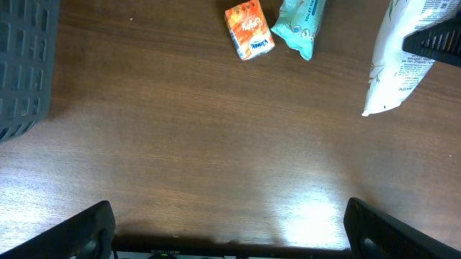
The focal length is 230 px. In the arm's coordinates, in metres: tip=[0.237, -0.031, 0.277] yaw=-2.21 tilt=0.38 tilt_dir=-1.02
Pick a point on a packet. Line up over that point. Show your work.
Packet: at (399, 69)
Going straight down, the gripper lands at: (204, 132)
Gap right in the picture ≈ 0.225 m
Gap up in the picture ≈ 0.088 m
Picture right, in the arm's axes = (cos(yaw), sin(yaw)) = (cos(-2.21), sin(-2.21)) = (-0.597, -0.803)
Picture up, in the arm's axes = (-sin(yaw), cos(yaw)) = (0.803, -0.597)
Move = gap right · picture right + gap up · picture up = 0.225 · (-0.597, -0.803) + 0.088 · (0.803, -0.597) = (-0.064, -0.233) m
New position = tip + move = (0.237, -0.031) + (-0.064, -0.233) = (0.173, -0.264) m
Distance to move = √((-0.064)² + (-0.233)²) = 0.242 m
Lined up already (within 0.02 m)? 0.242 ≥ 0.02, so no
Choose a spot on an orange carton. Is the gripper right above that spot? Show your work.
Orange carton: at (245, 20)
Going straight down, the gripper lands at: (204, 132)
Gap right in the picture ≈ 0.060 m
Gap up in the picture ≈ 0.168 m
Picture right, in the arm's axes = (cos(yaw), sin(yaw)) = (cos(-2.21), sin(-2.21)) = (-0.597, -0.803)
Picture up, in the arm's axes = (-sin(yaw), cos(yaw)) = (0.803, -0.597)
Move = gap right · picture right + gap up · picture up = 0.060 · (-0.597, -0.803) + 0.168 · (0.803, -0.597) = (0.099, -0.148) m
New position = tip + move = (0.237, -0.031) + (0.099, -0.148) = (0.336, -0.179) m
Distance to move = √(0.099² + (-0.148)²) = 0.178 m
Lined up (within 0.02 m)? 0.178 ≥ 0.02, so no
